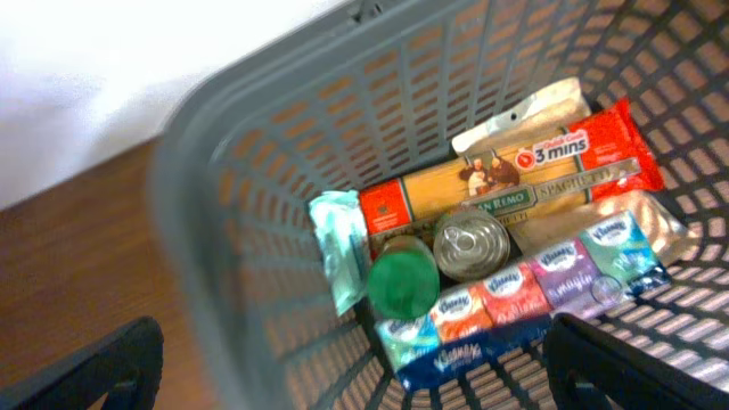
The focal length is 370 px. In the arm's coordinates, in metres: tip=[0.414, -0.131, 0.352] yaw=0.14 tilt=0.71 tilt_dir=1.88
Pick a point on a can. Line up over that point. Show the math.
Can: pixel (472, 246)
Going straight down, the gripper lands at: (403, 308)
Offset right in the picture ≈ 0.068 m
Offset up in the picture ≈ 0.060 m
Picture right, in the arm's axes = (cos(yaw), sin(yaw)) = (cos(0.14), sin(0.14)) = (0.990, 0.140)
Picture up, in the arm's axes = (-sin(yaw), cos(yaw)) = (-0.140, 0.990)
Move = offset right · picture right + offset up · picture up = 0.068 · (0.990, 0.140) + 0.060 · (-0.140, 0.990) = (0.059, 0.069) m
New position = tip + move = (0.414, -0.131) + (0.059, 0.069) = (0.473, -0.062) m
Length of the move = √(0.059² + 0.069²) = 0.091 m
Lined up already (within 0.02 m)? 0.091 ≥ 0.02, so no
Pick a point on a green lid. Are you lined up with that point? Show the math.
Green lid: pixel (403, 283)
Going straight down, the gripper lands at: (403, 308)
Offset right in the picture ≈ 0.000 m
Offset up in the picture ≈ 0.022 m
Picture right, in the arm's axes = (cos(yaw), sin(yaw)) = (cos(0.14), sin(0.14)) = (0.990, 0.140)
Picture up, in the arm's axes = (-sin(yaw), cos(yaw)) = (-0.140, 0.990)
Move = offset right · picture right + offset up · picture up = 0.000 · (0.990, 0.140) + 0.022 · (-0.140, 0.990) = (-0.003, 0.022) m
New position = tip + move = (0.414, -0.131) + (-0.003, 0.022) = (0.411, -0.109) m
Length of the move = √((-0.003)² + 0.022²) = 0.022 m
Lined up (within 0.02 m)? 0.022 ≥ 0.02, so no
